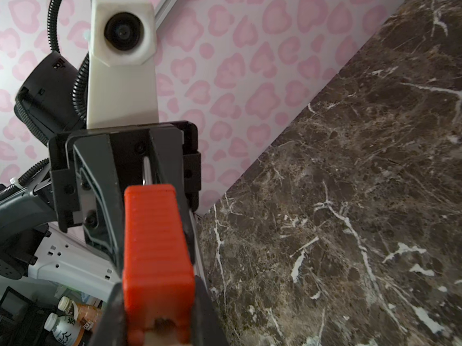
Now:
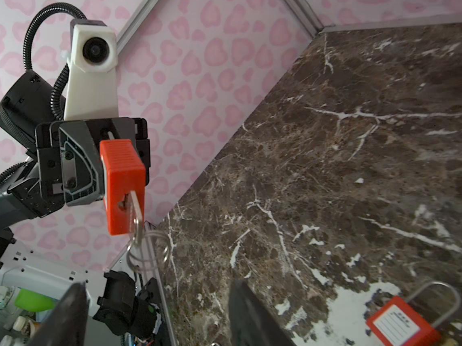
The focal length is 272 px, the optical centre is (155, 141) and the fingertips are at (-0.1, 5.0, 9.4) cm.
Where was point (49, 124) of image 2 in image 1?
[66, 137]
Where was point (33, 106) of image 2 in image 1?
[56, 99]
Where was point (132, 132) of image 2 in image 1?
[177, 143]
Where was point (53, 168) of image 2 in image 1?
[71, 194]
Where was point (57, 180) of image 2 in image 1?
[76, 209]
